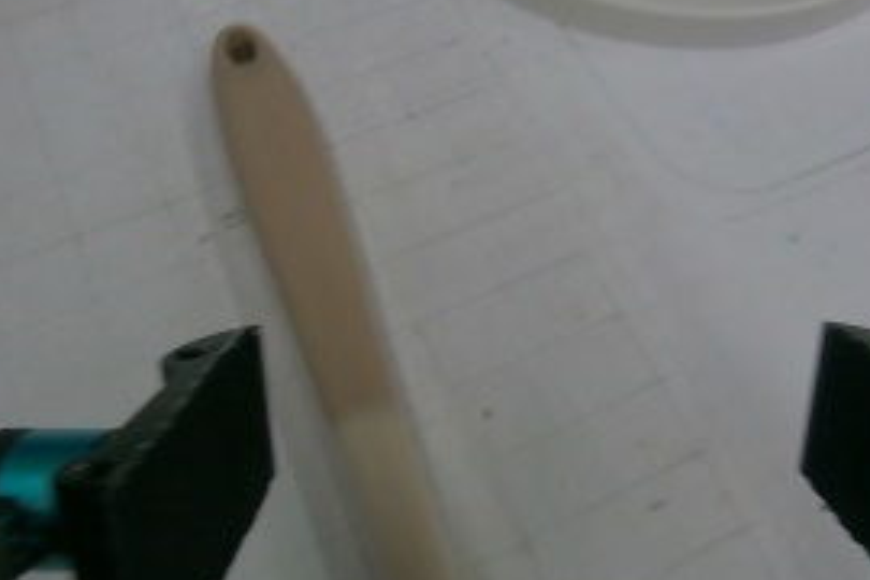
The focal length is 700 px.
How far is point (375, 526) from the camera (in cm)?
15.2
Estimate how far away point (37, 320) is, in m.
0.169
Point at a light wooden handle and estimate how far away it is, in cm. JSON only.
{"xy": [275, 149], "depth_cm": 17.1}
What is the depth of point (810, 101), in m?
0.207
